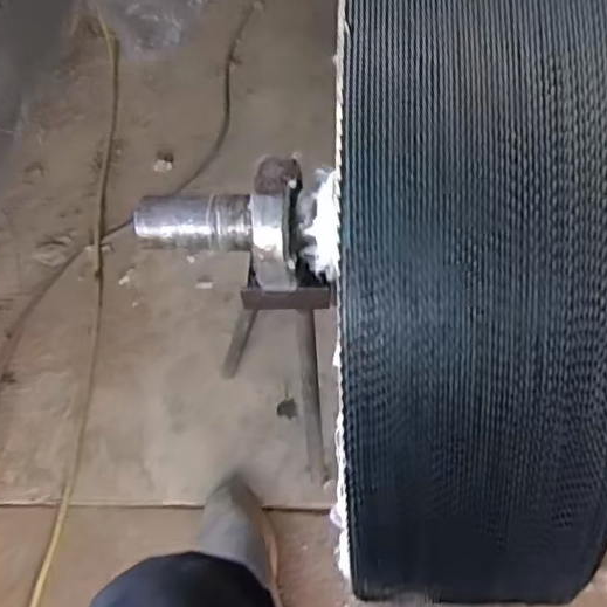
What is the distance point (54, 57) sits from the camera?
1.43 m

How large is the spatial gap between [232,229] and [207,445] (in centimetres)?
46.2

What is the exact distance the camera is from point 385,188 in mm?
338

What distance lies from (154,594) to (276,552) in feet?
1.64

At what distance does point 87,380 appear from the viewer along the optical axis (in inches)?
43.41

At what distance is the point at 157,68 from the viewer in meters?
1.40

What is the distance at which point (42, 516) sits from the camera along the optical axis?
99.9cm

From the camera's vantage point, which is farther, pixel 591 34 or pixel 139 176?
pixel 139 176

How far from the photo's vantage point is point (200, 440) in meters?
1.03

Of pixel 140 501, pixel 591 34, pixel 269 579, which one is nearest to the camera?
pixel 591 34

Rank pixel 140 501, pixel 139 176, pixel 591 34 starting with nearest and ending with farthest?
pixel 591 34 → pixel 140 501 → pixel 139 176

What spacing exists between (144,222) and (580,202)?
0.45m

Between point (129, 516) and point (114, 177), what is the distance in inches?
23.62

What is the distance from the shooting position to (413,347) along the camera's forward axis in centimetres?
35.6

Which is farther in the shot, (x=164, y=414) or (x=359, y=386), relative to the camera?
(x=164, y=414)

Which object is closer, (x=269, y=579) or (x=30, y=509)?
(x=269, y=579)

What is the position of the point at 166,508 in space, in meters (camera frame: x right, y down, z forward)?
(-0.184, 0.279, 0.992)

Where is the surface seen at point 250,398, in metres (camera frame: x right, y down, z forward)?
(-0.074, 0.138, 1.037)

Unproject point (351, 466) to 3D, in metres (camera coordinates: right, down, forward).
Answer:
(0.028, 0.090, 0.385)

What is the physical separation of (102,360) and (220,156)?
425 mm

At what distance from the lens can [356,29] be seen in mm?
343

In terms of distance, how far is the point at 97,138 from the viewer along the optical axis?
1318 millimetres

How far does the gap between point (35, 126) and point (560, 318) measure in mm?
1236
